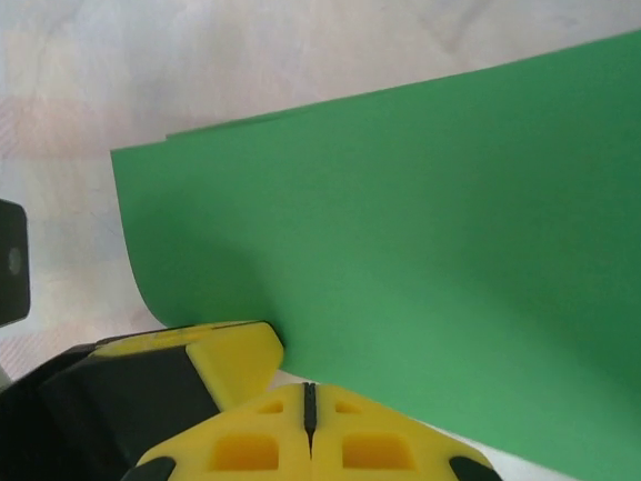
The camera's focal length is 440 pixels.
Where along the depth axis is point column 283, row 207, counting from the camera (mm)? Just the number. 159
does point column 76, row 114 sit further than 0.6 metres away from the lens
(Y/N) N.
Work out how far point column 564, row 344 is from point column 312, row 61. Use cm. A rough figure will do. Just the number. 11
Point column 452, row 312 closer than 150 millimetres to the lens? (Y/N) Y.
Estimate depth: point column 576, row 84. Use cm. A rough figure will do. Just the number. 10
